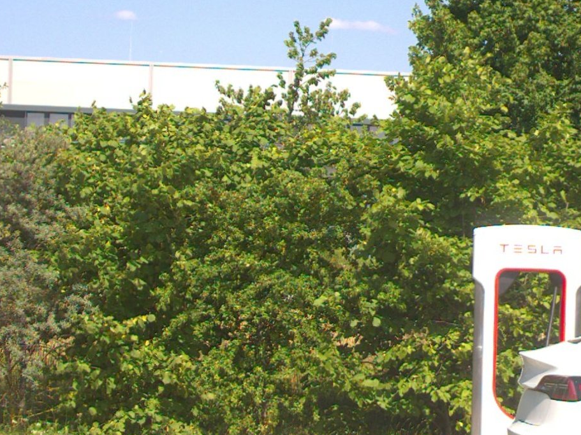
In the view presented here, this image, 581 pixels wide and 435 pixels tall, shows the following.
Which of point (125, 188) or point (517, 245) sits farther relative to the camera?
point (125, 188)

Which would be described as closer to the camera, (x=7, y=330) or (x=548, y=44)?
(x=7, y=330)

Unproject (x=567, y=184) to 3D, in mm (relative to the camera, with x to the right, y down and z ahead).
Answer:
(2206, -261, 17353)

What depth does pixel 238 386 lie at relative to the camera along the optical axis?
17478 mm

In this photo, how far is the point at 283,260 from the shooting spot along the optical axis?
17.6 metres

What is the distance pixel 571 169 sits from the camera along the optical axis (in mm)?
17605

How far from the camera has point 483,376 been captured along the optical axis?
17.7 m

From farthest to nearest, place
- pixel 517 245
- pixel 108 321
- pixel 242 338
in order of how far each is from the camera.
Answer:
pixel 242 338 > pixel 108 321 > pixel 517 245

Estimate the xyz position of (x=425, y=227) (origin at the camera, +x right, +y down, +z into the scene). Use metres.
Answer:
(1.06, 0.07, 17.16)

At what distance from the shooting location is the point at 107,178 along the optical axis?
58.3 feet

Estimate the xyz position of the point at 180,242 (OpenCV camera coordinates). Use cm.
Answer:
(-87, 20, 1744)

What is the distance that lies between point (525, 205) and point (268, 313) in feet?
7.19

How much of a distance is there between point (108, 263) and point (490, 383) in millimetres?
3625

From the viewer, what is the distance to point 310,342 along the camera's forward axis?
693 inches

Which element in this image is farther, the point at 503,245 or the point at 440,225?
the point at 440,225

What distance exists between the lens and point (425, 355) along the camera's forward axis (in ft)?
57.2

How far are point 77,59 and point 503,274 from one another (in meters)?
64.1

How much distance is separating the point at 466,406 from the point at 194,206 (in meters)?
2.94

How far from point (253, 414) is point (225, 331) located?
707 mm

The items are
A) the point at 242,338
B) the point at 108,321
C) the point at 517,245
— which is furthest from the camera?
the point at 242,338

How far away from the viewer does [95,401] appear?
17.9 meters

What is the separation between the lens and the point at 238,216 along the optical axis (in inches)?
689

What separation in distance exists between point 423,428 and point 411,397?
0.82 m
